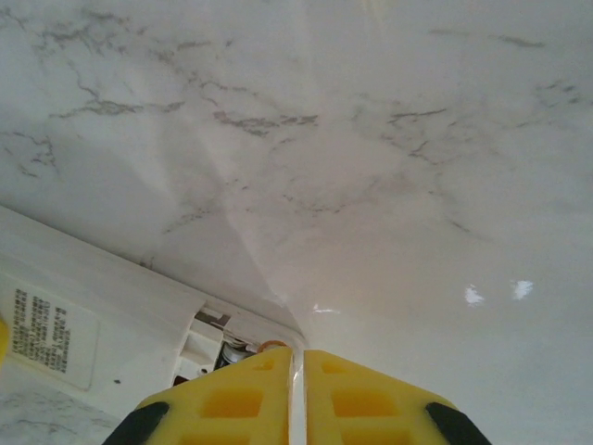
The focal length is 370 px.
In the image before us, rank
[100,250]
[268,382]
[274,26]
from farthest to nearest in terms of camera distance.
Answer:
1. [100,250]
2. [274,26]
3. [268,382]

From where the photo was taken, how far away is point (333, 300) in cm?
11.1

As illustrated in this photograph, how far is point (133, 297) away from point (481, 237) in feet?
0.328

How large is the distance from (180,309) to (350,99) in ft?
0.253

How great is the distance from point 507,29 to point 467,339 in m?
0.081

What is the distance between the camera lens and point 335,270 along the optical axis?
108 millimetres

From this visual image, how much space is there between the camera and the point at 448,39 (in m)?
0.086

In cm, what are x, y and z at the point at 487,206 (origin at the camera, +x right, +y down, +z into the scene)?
(5.0, -0.5, 9.4)

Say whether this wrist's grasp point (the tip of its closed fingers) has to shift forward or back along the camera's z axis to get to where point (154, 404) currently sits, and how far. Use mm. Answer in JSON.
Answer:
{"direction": "back", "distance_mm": 30}

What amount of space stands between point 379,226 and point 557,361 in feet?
0.204

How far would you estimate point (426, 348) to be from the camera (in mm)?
108

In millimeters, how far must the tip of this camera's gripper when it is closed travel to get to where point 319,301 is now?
24

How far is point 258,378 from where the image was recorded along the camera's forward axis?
73 mm

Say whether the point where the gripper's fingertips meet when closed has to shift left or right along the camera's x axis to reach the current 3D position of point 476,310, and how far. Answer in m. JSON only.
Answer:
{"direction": "right", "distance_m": 0.050}

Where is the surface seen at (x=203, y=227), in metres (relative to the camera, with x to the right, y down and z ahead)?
(-0.029, 0.001, 0.114)

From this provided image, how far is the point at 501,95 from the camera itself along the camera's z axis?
0.087 metres

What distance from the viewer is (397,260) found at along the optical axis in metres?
0.103

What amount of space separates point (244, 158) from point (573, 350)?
106 mm

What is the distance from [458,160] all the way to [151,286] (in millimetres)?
95

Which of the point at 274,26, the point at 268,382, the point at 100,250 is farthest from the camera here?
the point at 100,250

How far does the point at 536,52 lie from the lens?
83mm

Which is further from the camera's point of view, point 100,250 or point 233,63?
point 100,250

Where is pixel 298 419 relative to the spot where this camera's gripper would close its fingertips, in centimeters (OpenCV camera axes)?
(0.0, 3.1, 3.2)

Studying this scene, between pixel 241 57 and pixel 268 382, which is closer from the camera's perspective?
pixel 268 382

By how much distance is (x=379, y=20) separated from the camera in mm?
88

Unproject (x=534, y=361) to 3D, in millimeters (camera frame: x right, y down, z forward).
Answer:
(67, 38, 102)
